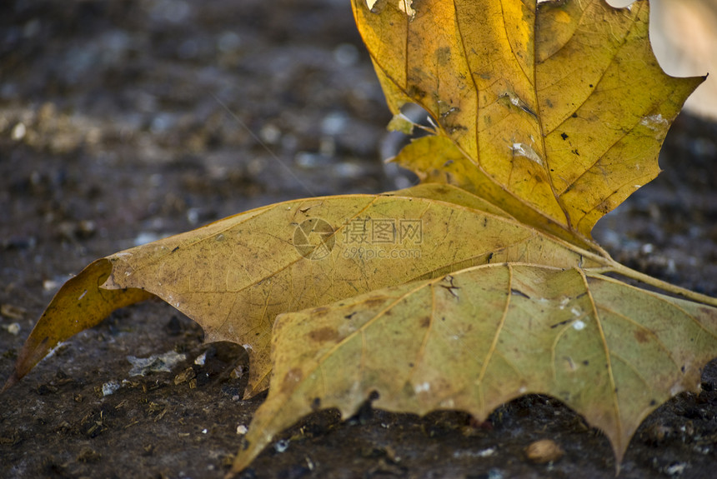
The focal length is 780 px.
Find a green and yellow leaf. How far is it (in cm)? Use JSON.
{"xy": [298, 263], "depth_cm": 17.3}
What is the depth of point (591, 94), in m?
0.168
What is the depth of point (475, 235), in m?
0.175
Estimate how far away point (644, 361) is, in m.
0.152
